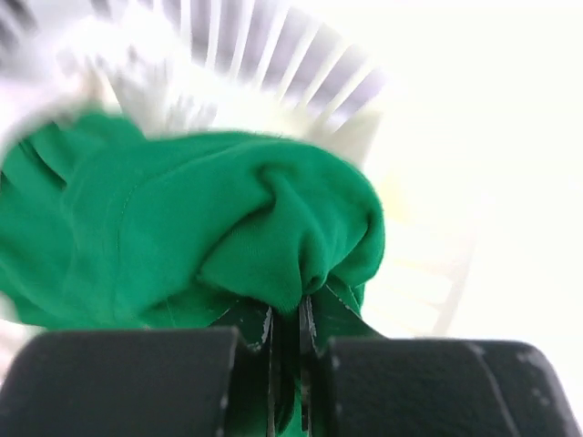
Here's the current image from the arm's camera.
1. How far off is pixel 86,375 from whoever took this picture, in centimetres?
Maybe 3.1 cm.
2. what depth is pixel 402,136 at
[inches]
Its depth is about 11.1 in.
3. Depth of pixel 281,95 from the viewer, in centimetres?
I'd say 33.8 cm.
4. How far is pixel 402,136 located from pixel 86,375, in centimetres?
Looks like 28.2 cm.
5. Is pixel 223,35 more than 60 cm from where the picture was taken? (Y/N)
N
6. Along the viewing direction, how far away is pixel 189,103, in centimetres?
It's 33.7 cm away.
